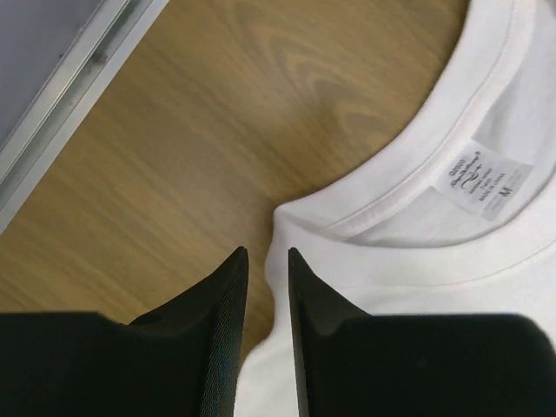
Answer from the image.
Does the neck label @ (481, 180) measure less than 2 cm from side to side?

no

How far into the scene is the white t-shirt @ (440, 226), counting from the camera? Use a full sentence.

From the lens, the white t-shirt @ (440, 226) is about 17.0 cm away.

How far does the camera sit from the neck label @ (481, 180)? Use a full sentence.

The distance between the lens and the neck label @ (481, 180) is 16.3 cm.

From the neck label @ (481, 180), how far is the white t-shirt @ (440, 226)? Use a full sentence.

Measured point to point, the neck label @ (481, 180) and the white t-shirt @ (440, 226) are 2.9 cm apart.

